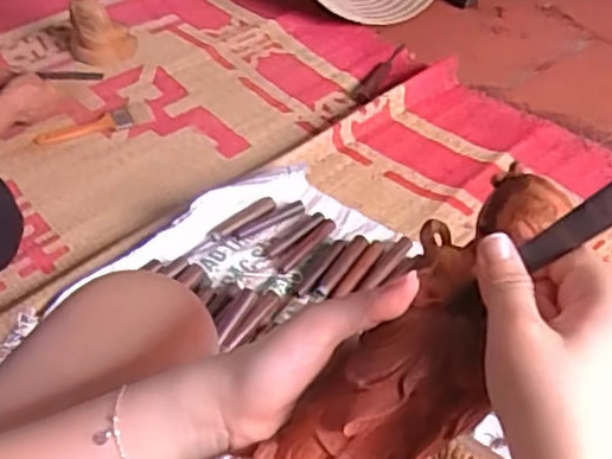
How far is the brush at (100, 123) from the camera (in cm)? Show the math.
Opposite edges: (35, 142), (151, 109)
Real span parallel to the image plane ≈ 18.9 cm
Span in pixels = sqrt((151 - 35)^2 + (142 - 109)^2) = 121 px
Focal length ≈ 700 px
Distance from the camera = focal length * real span / span in pixels = 700 * 18.9 / 121 = 109.3 cm
